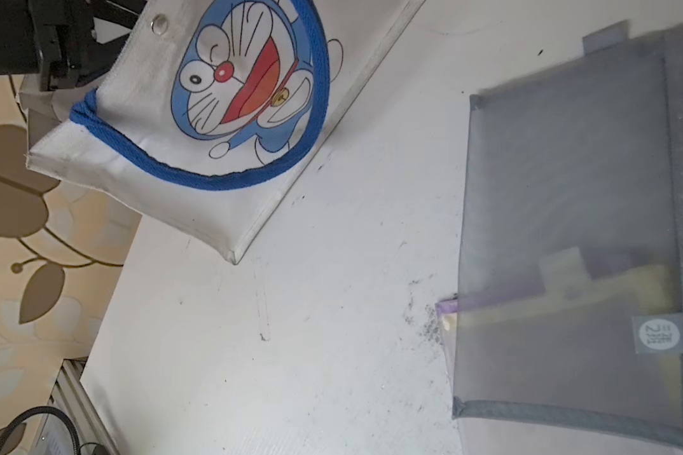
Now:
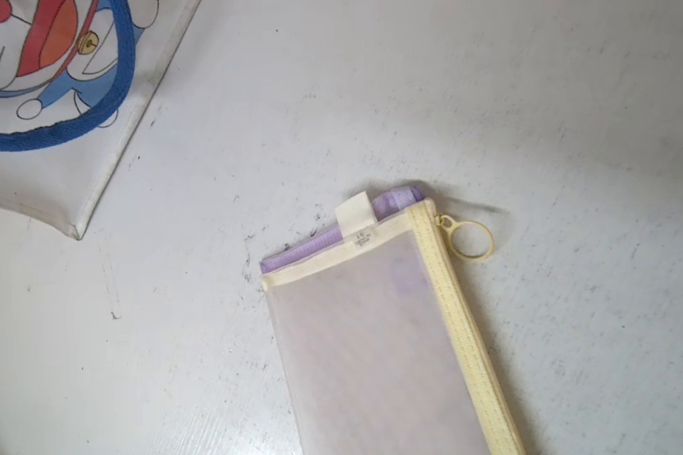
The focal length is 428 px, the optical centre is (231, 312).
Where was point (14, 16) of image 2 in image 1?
[233, 77]
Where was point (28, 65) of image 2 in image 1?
[230, 115]
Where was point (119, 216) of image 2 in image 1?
[278, 247]
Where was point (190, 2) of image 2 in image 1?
[372, 61]
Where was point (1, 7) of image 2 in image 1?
[226, 70]
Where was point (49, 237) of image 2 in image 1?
[205, 259]
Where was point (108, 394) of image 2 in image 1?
[248, 408]
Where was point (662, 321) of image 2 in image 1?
out of view
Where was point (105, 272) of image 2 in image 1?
[258, 296]
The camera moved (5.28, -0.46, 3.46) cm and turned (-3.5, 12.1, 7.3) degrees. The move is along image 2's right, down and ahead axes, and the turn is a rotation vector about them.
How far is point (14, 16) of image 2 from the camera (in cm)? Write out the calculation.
Same point in image 1: (233, 77)
Lens distortion: small, but non-square pixels can throw off triangulation
Depth by eye ≈ 28.7 cm
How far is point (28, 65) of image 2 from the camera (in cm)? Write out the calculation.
Same point in image 1: (230, 115)
Lens distortion: small, but non-square pixels can throw off triangulation
Depth by eye ≈ 31.7 cm
